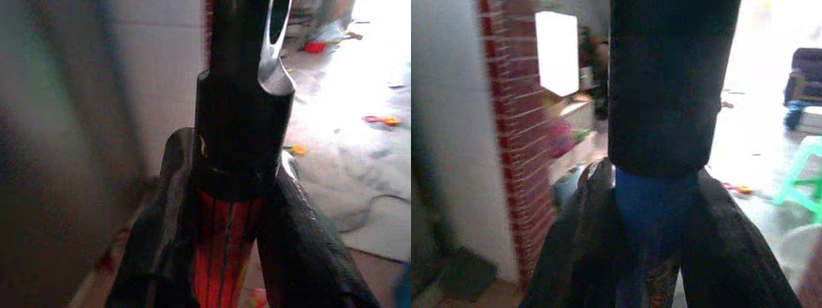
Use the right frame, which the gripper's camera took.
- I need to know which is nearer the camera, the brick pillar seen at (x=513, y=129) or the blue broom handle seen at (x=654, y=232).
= blue broom handle
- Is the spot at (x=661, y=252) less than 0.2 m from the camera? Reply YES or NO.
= YES
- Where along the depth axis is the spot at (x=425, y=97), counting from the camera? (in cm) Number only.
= 85.6
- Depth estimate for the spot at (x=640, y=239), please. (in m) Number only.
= 0.071
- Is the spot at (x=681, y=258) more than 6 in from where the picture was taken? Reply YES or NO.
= NO
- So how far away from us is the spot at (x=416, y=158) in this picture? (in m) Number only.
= 0.883
